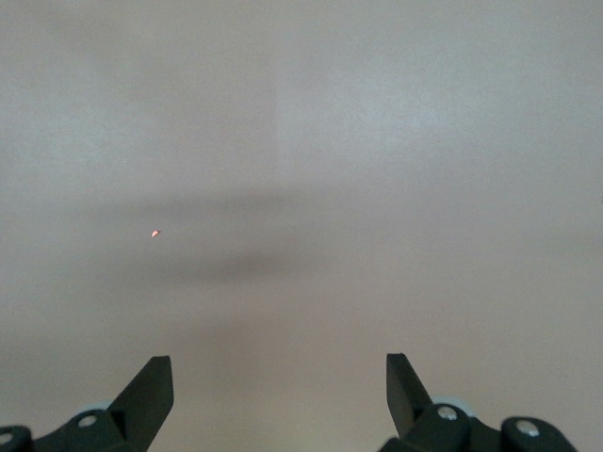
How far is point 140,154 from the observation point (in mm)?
552

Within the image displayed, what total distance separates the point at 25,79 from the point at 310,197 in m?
0.459

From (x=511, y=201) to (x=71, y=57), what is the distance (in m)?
0.679

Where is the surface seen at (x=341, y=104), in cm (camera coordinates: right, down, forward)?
(5.4, -17.6, 51.9)

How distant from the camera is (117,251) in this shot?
1.929 ft

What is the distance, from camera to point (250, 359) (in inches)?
24.16

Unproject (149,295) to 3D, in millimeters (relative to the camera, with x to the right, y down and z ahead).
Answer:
(-255, 112, 601)

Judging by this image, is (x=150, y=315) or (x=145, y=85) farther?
(x=150, y=315)

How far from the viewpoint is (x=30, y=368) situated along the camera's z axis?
25.35 inches

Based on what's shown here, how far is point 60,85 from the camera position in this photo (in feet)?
1.763

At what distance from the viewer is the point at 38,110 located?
54.8 cm

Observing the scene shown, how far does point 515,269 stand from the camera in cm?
55.5

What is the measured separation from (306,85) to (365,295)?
0.329 metres

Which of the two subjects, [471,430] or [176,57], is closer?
[471,430]

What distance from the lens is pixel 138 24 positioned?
513 millimetres

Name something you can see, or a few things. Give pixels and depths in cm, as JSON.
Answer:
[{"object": "crumb", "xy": [155, 233], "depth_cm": 57.7}]

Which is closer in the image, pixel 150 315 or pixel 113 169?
pixel 113 169

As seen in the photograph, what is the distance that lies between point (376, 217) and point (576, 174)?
291mm
